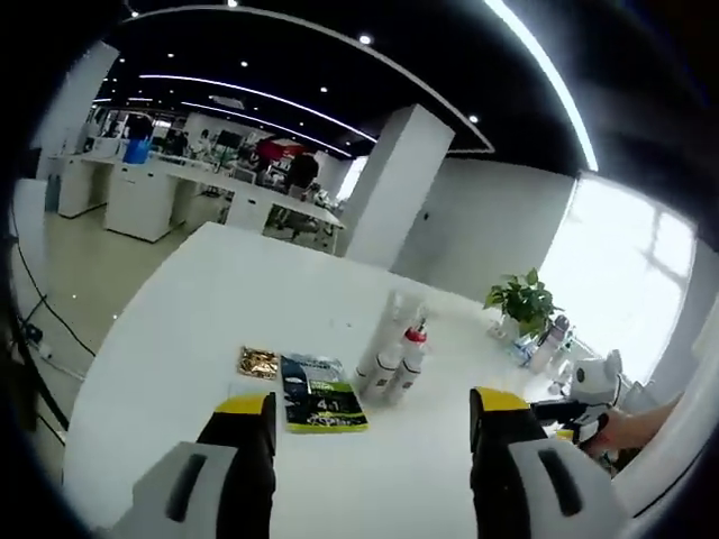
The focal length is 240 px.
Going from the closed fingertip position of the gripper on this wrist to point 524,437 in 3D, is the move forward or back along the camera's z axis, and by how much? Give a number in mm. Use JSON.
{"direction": "back", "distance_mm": 69}

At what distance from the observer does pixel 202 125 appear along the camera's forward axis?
3.691 m

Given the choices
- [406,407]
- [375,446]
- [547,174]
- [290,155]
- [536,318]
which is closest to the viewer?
[375,446]

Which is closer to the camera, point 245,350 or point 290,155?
point 245,350

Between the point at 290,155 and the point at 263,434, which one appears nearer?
the point at 263,434

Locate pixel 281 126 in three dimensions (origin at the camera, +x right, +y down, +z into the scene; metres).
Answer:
(-2.225, -3.956, 4.650)

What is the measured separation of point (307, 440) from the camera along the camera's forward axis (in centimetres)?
24.5

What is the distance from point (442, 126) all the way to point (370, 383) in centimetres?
319.3

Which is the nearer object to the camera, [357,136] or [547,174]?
[547,174]

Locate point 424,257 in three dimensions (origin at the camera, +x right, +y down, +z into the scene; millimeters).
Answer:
(815, -412, 3542)

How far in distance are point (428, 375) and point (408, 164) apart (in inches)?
105.52

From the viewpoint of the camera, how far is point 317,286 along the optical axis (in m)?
0.701

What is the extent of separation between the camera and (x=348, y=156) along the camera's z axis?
560.3cm

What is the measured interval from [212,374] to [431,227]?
3634 millimetres

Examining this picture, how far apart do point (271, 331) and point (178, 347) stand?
0.186 metres

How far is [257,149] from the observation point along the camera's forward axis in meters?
3.731

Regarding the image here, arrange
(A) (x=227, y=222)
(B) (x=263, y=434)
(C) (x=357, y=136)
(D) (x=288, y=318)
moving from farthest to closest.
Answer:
(C) (x=357, y=136), (A) (x=227, y=222), (D) (x=288, y=318), (B) (x=263, y=434)

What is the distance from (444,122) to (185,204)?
357.4 centimetres

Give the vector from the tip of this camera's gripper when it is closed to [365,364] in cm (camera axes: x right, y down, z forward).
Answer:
(-0.5, 7.5, 23.5)

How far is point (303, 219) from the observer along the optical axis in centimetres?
326.9

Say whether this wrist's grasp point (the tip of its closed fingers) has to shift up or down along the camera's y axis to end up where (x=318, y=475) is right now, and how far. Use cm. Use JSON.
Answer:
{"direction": "down", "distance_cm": 16.9}

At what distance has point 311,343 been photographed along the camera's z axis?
44.4cm

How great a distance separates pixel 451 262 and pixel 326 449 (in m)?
3.138

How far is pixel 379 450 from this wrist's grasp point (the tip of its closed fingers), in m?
0.233

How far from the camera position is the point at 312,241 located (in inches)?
138.97

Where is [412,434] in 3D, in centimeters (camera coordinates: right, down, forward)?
(6.8, 23.9, 32.2)

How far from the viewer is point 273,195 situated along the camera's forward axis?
2.459m
